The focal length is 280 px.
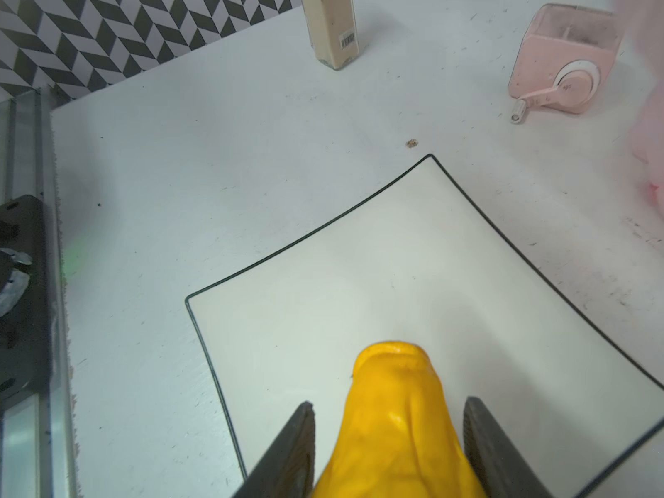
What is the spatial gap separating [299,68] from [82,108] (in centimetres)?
27.0

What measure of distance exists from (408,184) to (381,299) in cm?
10.2

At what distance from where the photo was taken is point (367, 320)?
0.630ft

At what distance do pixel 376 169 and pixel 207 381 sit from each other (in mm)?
205

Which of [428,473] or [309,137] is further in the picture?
[309,137]

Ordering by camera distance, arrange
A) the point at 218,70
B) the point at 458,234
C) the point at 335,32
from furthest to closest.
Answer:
the point at 218,70, the point at 335,32, the point at 458,234

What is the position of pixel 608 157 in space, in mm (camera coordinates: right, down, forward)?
(239, -75, 213)

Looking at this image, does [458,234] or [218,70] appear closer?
[458,234]

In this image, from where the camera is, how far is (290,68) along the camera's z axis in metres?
0.357

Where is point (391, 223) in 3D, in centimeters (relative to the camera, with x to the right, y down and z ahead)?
(5.0, -1.9, 22.5)

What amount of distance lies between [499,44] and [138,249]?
1.413 feet

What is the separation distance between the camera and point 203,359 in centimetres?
20.7

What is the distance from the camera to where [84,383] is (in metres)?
0.219

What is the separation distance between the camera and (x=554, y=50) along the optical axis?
0.209m

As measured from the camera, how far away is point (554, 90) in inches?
8.87

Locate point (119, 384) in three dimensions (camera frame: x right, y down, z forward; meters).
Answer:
(-0.146, 0.088, 0.213)

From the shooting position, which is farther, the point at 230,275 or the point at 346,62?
the point at 346,62

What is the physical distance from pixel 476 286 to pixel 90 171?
1.282ft

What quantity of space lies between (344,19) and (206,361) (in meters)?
0.349

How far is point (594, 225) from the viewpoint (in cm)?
19.0

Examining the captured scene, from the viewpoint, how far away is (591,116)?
0.235 metres

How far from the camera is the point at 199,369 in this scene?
20.4 cm

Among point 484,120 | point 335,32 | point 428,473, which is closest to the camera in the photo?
point 428,473
